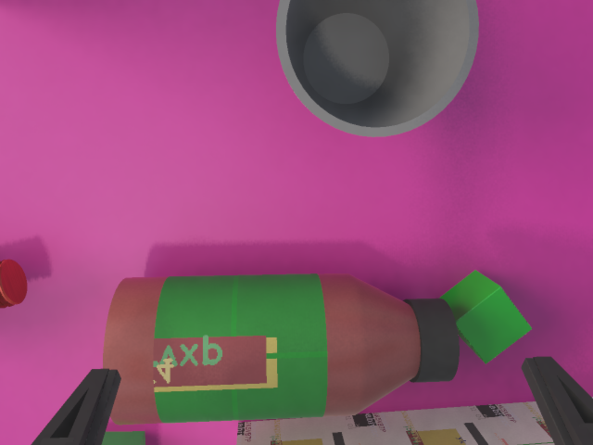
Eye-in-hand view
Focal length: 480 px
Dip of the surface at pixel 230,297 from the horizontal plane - 63°
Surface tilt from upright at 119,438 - 0°
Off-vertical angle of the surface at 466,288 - 0°
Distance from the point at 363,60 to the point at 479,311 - 10 cm
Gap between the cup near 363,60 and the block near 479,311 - 8 cm
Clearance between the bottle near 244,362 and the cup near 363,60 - 5 cm
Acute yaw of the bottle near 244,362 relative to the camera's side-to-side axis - 0°
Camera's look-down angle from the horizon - 78°
